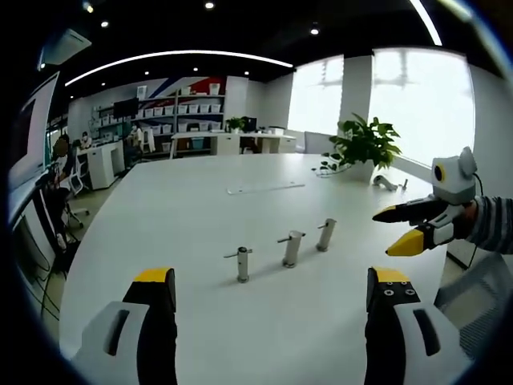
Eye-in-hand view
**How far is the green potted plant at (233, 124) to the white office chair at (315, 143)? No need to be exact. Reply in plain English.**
About 206 cm, straight-line.

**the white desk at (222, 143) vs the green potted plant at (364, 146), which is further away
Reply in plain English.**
The more distant is the white desk.

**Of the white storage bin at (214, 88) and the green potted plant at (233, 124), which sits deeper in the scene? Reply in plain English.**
It would be the white storage bin.

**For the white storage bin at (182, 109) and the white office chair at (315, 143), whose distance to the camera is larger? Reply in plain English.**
I think the white storage bin.

